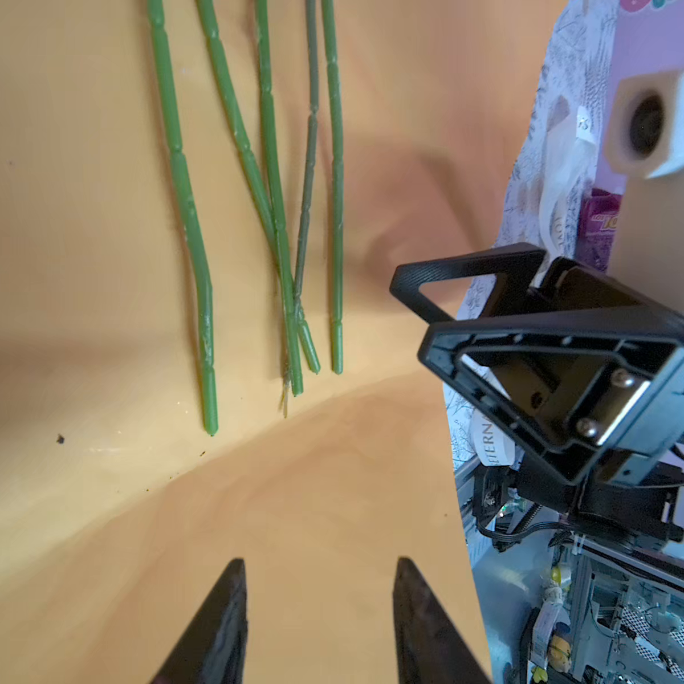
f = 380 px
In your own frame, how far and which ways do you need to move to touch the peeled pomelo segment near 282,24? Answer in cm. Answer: Not in view
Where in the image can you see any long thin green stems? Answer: 199,267
